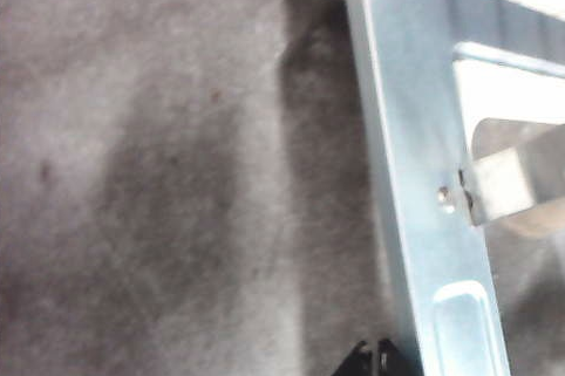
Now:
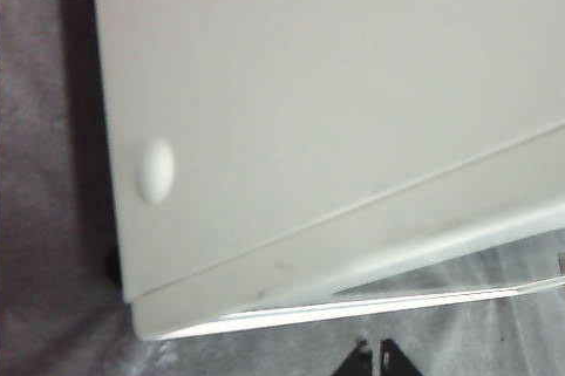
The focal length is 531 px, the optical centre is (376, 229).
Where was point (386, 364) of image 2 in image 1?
on the gripper
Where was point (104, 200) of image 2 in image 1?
out of view
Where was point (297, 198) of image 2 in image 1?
out of view
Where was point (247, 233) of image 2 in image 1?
out of view
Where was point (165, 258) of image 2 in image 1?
out of view
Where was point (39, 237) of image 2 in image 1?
out of view
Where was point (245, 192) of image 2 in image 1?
out of view
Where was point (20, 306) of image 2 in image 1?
out of view
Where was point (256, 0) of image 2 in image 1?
out of view
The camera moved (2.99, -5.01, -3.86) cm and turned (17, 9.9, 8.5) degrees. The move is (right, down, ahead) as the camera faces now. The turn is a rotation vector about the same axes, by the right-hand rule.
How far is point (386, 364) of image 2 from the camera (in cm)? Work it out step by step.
Same point in image 1: it moves with the camera, so can't triangulate
Depth ≈ 10.4 cm
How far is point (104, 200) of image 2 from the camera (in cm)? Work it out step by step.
Same point in image 1: out of view, so can't triangulate
Depth ≈ 20.1 cm
